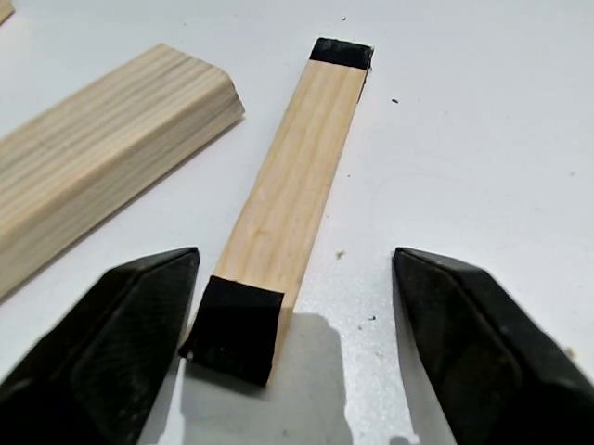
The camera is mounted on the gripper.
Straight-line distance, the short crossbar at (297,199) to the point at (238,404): 67 millimeters.
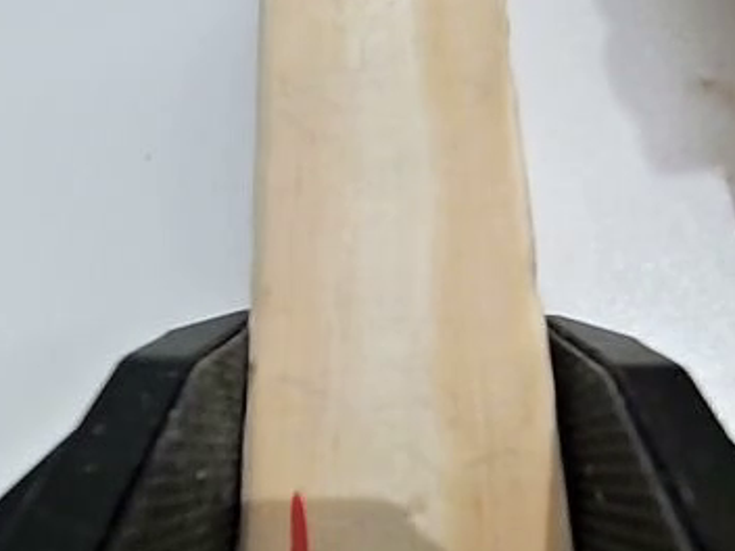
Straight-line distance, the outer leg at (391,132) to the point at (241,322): 35 millimeters.
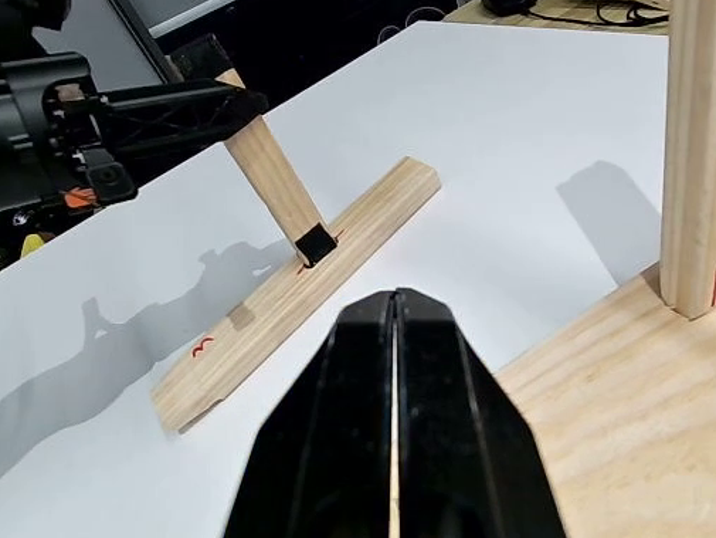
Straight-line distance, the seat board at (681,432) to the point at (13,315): 505 millimeters.
